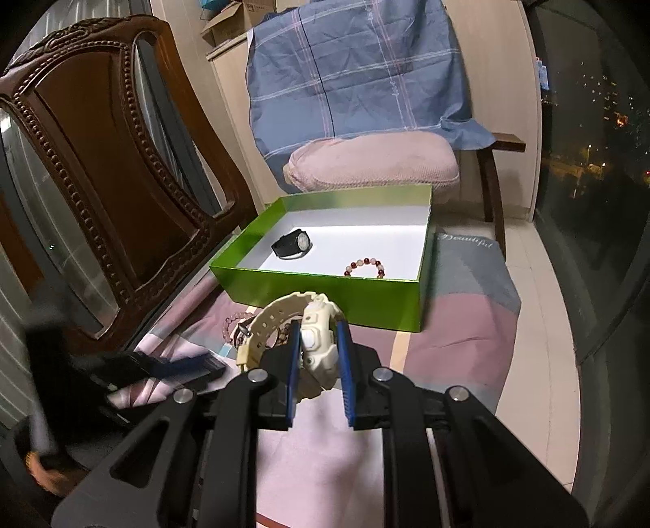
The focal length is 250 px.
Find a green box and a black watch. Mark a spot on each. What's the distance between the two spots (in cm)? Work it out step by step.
Green box: at (380, 303), depth ≈ 22.7 cm
Black watch: at (294, 244), depth ≈ 39.7 cm
Difference in the image plane ≈ 11.9 cm
Depth difference = 39.7 − 22.7 = 17.0 cm
Straight-line distance = √(difference in the image plane² + depth difference²) = √(11.9² + 17.0²) = 20.8 cm
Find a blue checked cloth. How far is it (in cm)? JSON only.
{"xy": [335, 68], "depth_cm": 80.2}
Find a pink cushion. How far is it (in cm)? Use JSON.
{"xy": [389, 158], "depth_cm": 45.5}
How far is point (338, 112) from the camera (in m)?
0.908
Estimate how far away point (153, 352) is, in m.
0.277
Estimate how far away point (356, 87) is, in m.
0.829
